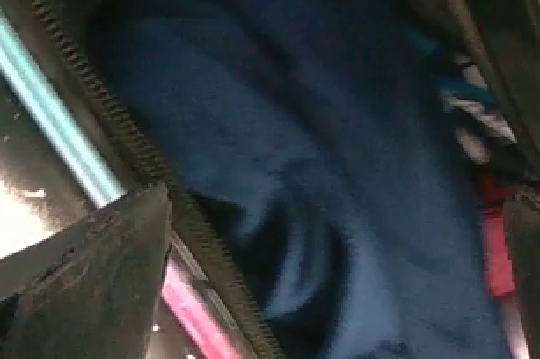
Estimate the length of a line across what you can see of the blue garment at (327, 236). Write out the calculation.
Actual size ≈ 7.3 cm
Opposite edges: (251, 287), (457, 151)
Apparent size = √((457 − 251)² + (287 − 151)²) = 247 px
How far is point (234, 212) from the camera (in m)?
0.181
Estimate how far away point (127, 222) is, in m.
0.120
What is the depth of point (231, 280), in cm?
17.4
